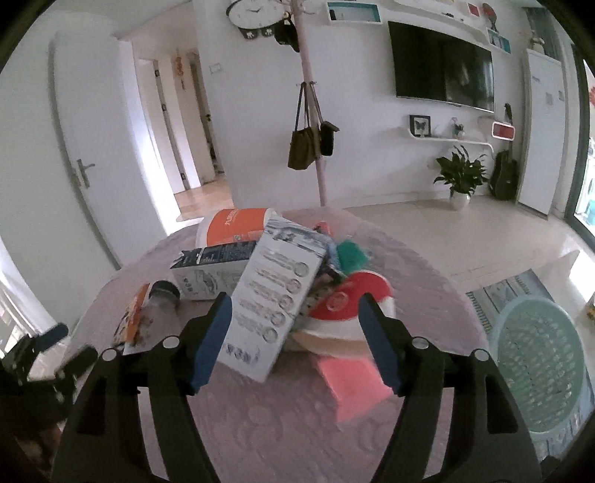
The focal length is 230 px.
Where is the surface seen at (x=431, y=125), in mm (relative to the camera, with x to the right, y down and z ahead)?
(1057, -912, 1390)

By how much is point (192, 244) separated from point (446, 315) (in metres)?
0.39

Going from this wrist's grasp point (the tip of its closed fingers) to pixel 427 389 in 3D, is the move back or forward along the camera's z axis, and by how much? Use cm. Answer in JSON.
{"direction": "back", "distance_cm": 7.9}

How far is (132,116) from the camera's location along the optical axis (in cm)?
134.3

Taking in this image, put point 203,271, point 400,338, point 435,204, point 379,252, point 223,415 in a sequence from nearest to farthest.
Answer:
point 400,338 < point 223,415 < point 203,271 < point 379,252 < point 435,204

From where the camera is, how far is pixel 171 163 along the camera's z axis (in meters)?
2.59

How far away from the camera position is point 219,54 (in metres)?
1.10

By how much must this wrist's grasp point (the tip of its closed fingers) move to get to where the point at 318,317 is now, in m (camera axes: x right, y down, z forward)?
(0.017, 0.022, 0.045)

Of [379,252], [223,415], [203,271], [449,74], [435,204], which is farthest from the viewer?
[435,204]

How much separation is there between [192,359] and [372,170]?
1.78 m

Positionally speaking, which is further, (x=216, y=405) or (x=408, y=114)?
(x=408, y=114)

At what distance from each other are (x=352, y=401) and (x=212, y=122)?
173.1cm

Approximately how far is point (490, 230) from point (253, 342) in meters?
1.91

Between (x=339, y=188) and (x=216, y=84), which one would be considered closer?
(x=216, y=84)

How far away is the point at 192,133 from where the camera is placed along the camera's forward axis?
8.481 feet

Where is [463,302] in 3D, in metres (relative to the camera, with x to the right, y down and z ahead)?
(0.180, 0.065, 0.193)

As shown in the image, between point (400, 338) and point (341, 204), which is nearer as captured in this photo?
point (400, 338)

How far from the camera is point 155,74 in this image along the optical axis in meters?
1.89

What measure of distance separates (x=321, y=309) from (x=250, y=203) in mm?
1707

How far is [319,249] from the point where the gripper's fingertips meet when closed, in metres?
0.07

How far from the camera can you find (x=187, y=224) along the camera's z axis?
2.05 m

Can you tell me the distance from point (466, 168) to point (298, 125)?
1323 mm

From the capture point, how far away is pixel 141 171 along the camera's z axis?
5.021ft

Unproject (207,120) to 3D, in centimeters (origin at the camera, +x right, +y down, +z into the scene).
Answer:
(-127.2, -173.4, 276.1)

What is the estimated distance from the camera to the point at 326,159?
1587mm

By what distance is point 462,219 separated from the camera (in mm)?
1457

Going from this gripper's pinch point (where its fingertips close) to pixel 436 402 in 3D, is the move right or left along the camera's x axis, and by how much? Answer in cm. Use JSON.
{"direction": "right", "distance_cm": 3.9}
